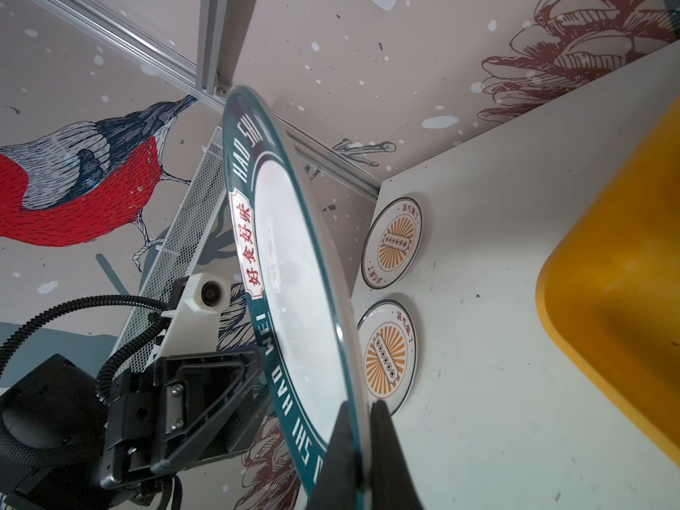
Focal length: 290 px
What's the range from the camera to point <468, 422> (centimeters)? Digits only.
31.7
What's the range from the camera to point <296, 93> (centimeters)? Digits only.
55.2
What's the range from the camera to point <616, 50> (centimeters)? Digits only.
29.6
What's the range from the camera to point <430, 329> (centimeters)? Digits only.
41.2
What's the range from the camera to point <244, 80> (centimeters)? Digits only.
56.5
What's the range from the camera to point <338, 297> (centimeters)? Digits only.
7.6
